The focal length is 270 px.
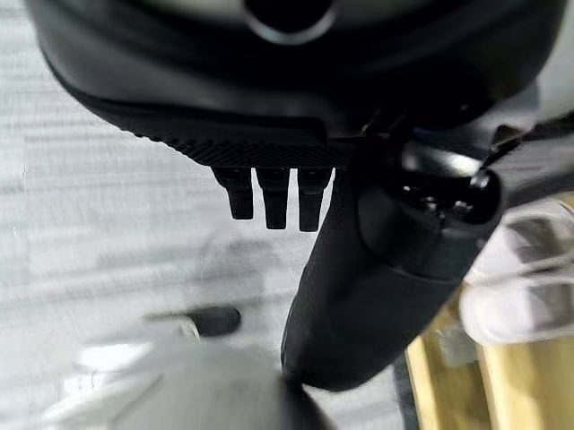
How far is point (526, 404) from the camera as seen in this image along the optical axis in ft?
1.036

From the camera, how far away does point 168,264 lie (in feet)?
1.728

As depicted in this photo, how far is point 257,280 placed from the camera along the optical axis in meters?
0.561

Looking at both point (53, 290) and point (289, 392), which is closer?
point (289, 392)

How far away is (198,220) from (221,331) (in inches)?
8.75

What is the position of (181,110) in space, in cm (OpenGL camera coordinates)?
(-2.4, 2.3, -5.4)

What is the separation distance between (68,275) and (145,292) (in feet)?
0.443

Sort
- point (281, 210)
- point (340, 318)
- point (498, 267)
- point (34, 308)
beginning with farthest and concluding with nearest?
1. point (34, 308)
2. point (498, 267)
3. point (281, 210)
4. point (340, 318)

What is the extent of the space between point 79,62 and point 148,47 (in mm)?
15

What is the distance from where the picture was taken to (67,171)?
1.681 feet

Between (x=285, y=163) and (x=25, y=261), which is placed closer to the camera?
(x=285, y=163)

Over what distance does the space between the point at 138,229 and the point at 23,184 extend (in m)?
0.214

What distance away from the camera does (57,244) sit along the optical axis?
494 millimetres

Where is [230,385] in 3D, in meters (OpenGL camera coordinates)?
(-0.021, -0.047, -0.081)

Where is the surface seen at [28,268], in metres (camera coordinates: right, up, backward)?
(-0.485, -0.076, -0.479)

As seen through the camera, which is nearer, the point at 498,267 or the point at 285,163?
the point at 285,163

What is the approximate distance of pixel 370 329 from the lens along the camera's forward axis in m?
0.061

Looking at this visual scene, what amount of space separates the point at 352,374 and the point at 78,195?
0.625m

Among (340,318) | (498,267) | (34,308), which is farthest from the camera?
(34,308)

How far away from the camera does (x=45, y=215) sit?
0.495 meters

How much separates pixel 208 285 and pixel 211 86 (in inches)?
21.10

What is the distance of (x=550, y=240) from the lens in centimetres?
31.6

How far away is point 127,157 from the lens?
0.540 meters
